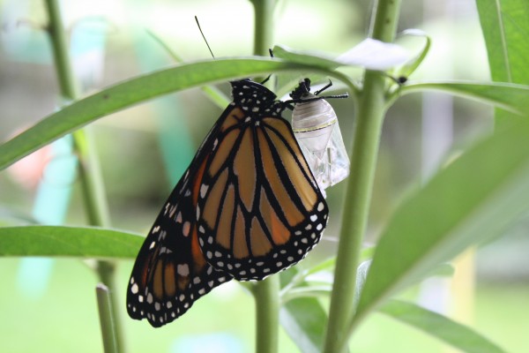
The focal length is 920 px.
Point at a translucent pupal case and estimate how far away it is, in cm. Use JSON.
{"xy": [321, 140], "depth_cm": 22.2}
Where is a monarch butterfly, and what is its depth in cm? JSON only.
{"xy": [229, 210], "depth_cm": 25.7}
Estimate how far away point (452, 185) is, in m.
0.148
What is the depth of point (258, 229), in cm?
25.2
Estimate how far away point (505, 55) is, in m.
0.209
